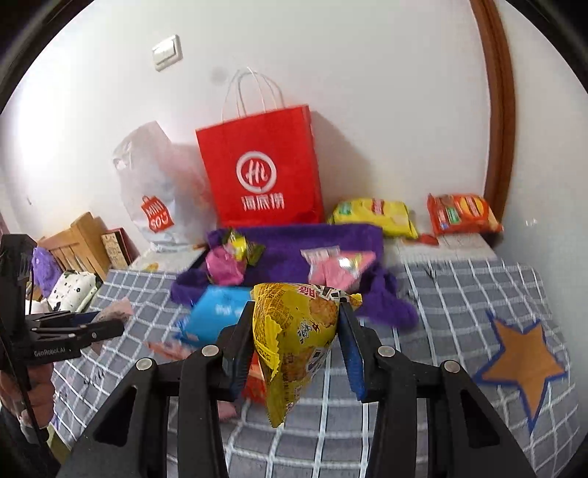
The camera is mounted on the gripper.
The yellow snack bag seen at (294, 342) is at a depth of 0.088 meters.
The distance from the camera to the orange packet seen at (463, 213) is 0.413 meters.
The camera depth at the yellow packet seen at (375, 217) is 0.448 meters.
Point (154, 180) lies at roughly 0.409 meters from the camera.
Checking point (248, 109) against point (359, 312), the farther from the camera turns out to be point (248, 109).
The camera depth at point (394, 272) is 0.344 meters.
